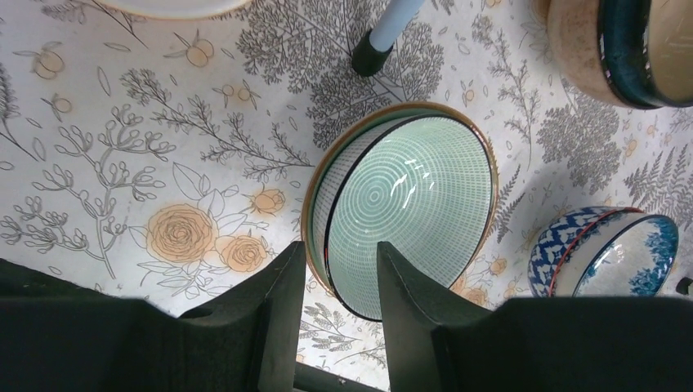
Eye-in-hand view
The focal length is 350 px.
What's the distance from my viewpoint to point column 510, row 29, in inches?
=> 9.8 inches, roughly.
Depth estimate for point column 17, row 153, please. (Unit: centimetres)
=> 17.4 centimetres, roughly.
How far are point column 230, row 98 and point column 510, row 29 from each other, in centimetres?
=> They're about 19.9 centimetres apart.
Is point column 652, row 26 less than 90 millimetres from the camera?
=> no
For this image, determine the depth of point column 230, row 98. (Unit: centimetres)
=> About 20.0 centimetres.
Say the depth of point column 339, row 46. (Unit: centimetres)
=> Around 21.1 centimetres.
